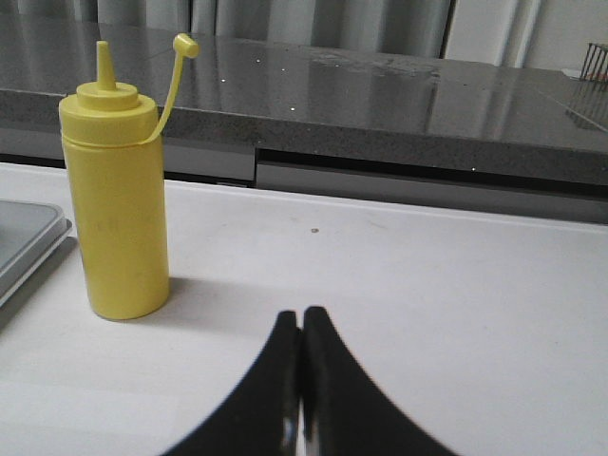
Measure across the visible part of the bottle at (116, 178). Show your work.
Physical span: about 17.5 cm
Edge pixels: (99, 316), (128, 84)
Span in the image = sqrt((128 - 99)^2 + (316 - 84)^2) = 234 px
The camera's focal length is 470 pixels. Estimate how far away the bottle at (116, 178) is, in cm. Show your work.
Depth = focal length * physical span / span in the image = 470 * 17.5 / 234 = 35.1 cm
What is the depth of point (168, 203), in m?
0.545
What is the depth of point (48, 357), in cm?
32.8
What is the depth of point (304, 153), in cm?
59.5
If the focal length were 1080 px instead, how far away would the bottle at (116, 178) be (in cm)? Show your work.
Depth = focal length * physical span / span in the image = 1080 * 17.5 / 234 = 80.8 cm
